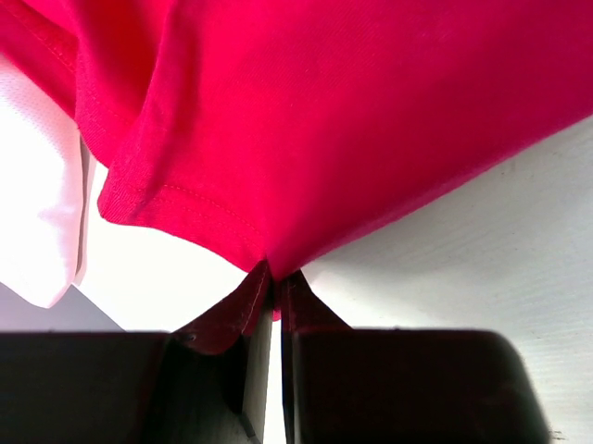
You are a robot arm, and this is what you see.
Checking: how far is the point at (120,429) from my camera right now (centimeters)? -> approximately 2.9 centimeters
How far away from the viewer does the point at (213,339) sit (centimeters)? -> approximately 7.2 centimeters
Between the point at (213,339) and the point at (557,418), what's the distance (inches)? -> approximately 5.9 inches
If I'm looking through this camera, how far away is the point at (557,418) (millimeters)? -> approximately 142 millimeters
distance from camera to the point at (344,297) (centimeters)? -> approximately 16.0 centimeters
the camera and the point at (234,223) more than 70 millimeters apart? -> yes
